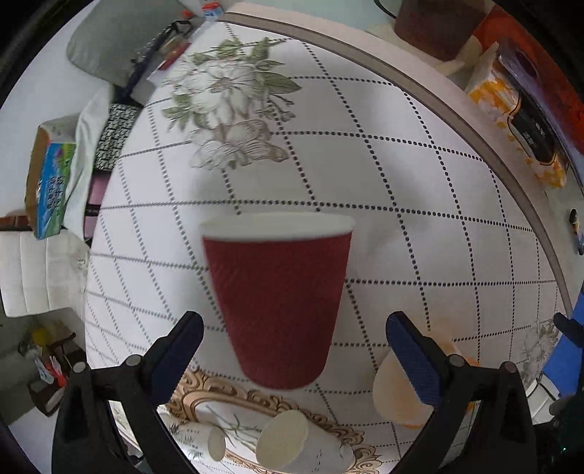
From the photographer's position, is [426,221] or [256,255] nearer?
[256,255]

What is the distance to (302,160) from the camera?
0.164 m

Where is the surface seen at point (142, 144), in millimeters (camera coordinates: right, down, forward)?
(-162, -109, 180)

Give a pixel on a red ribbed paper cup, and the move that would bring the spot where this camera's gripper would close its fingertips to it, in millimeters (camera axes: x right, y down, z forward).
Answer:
(277, 302), offset (-8, -10, -31)

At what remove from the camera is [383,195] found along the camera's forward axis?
16.0cm

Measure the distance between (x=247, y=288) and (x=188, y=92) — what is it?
20.7cm

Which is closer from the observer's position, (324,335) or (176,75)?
(324,335)

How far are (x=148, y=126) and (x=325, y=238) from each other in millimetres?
227

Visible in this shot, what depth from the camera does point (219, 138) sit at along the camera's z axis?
6.69 inches

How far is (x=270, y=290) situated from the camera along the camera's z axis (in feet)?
0.317

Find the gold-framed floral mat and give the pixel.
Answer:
(219, 397)

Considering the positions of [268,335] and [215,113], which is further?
[215,113]

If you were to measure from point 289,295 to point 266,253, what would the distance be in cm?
2.2

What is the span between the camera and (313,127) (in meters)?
0.160

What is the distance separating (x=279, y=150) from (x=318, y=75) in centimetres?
8.1

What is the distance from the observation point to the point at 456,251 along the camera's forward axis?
6.14 inches

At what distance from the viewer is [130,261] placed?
197 millimetres

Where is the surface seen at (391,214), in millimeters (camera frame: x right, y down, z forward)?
(74, -25, 160)

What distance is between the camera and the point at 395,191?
15.8 centimetres
